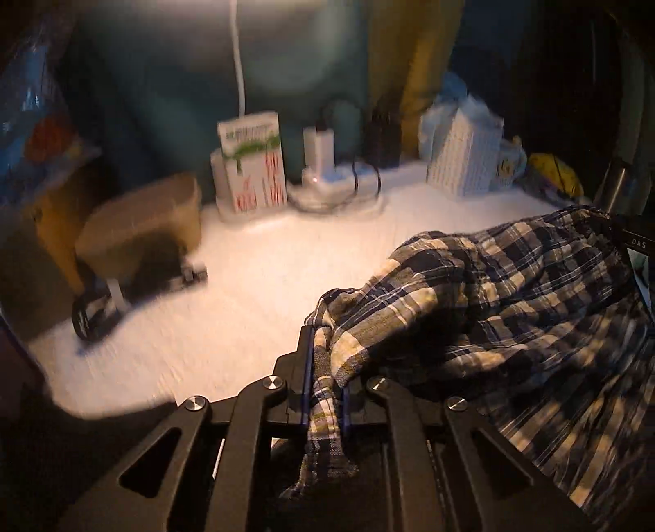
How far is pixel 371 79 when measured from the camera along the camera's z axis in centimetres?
27.5

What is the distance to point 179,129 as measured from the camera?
23.7 cm

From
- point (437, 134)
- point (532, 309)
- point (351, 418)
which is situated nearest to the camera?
point (351, 418)

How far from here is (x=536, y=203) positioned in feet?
0.96

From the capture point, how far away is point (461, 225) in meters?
0.24

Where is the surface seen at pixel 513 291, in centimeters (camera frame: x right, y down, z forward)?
(14.7, 1.1, 16.0)

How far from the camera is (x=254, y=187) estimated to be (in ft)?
0.91

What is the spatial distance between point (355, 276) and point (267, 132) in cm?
19.1

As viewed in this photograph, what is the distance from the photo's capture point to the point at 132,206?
21.5 centimetres

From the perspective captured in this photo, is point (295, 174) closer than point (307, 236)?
No

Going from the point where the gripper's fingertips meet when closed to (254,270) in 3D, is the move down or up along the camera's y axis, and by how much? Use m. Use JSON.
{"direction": "up", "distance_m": 0.040}

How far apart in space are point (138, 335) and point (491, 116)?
0.50 meters

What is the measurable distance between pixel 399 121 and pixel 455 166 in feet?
0.34

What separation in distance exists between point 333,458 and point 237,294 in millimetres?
145

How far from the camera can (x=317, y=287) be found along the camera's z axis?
0.605 feet

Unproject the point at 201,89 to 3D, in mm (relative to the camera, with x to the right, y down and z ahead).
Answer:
(-156, -229, 211)

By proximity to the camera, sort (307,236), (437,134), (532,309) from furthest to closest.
(437,134) > (307,236) > (532,309)

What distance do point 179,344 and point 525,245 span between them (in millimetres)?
282

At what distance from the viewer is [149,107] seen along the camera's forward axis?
7.72 inches

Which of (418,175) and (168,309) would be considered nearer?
(168,309)

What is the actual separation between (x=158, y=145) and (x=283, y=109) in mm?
175

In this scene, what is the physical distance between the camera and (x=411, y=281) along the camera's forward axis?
110mm

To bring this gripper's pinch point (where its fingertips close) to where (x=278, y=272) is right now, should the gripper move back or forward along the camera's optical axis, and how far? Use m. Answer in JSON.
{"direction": "forward", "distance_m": 0.070}

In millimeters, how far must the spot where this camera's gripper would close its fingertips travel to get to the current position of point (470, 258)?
107

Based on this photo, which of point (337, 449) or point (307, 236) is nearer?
point (337, 449)

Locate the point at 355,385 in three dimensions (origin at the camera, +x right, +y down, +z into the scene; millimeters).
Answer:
(9, 38, 82)

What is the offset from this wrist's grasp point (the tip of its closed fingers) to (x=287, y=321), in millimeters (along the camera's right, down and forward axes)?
(-27, -6, 32)
